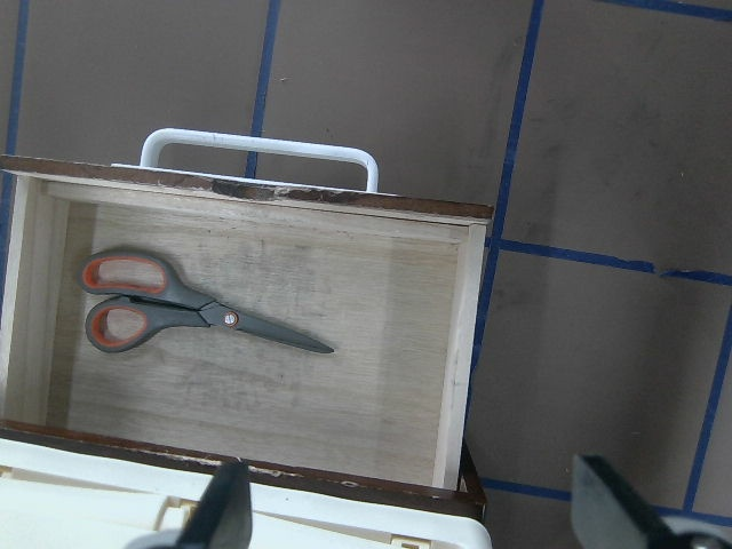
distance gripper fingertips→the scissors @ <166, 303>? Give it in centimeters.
approximately 29.2 cm

